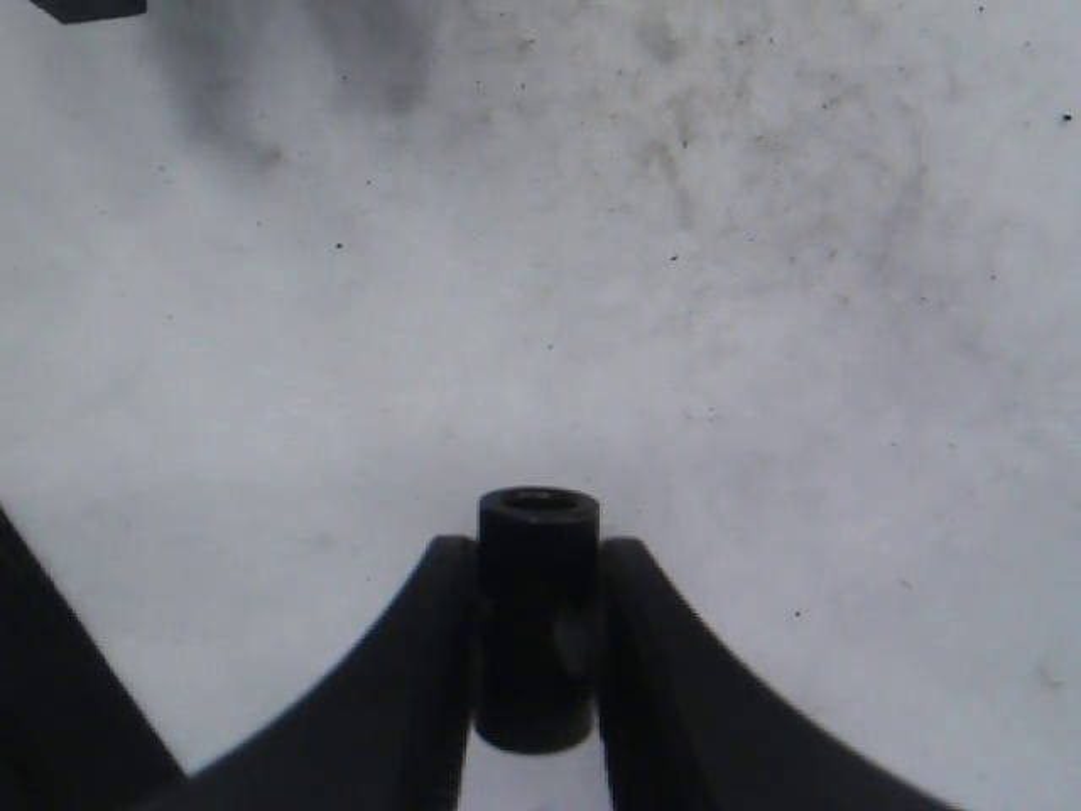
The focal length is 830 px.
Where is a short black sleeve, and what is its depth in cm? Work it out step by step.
Location: (537, 627)
Edges: (538, 754), (540, 487)
Size in the image = sqrt((540 - 538)**2 + (754 - 487)**2) = 267 px
Physical size ~ 3.5 cm
Distance from the camera = focal length * physical size / size in the image = 830 * 3.5 / 267 = 10.9 cm
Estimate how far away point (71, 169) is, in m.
0.25
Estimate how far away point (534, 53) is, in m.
0.27
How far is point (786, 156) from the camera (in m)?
0.29
